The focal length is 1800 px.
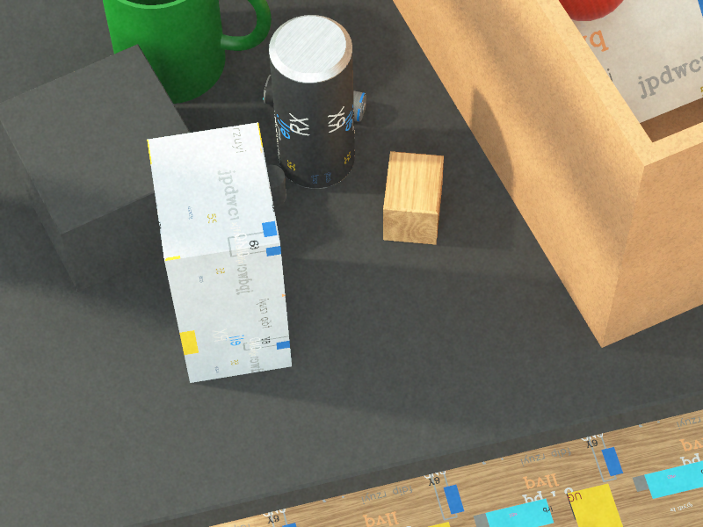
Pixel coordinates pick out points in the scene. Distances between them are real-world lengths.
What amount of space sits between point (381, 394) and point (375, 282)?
8.3cm

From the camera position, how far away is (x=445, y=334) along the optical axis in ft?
3.893

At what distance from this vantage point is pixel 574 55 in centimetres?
102.6

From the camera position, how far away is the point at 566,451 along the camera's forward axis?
1.851 meters

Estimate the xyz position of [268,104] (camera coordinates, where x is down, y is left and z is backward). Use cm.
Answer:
(-11.3, 5.9, -127.1)

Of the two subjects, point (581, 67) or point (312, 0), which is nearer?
point (581, 67)

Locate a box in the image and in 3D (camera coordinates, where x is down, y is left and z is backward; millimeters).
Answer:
(221, 250), at (-7, 74, -1034)

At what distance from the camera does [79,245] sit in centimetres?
116.1

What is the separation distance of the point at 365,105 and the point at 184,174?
0.778ft

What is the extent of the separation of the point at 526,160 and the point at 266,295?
0.679 ft

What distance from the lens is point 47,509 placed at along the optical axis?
1.129 meters

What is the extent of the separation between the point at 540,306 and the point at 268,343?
18.8cm

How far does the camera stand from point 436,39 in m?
1.261

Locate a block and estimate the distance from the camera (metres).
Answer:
(413, 198), 1.189 metres

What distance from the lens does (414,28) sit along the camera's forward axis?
1.300 m

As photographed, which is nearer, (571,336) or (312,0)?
(571,336)

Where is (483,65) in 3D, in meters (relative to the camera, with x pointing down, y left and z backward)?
(-0.130, -0.087, -1.184)

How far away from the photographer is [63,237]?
114.4 centimetres
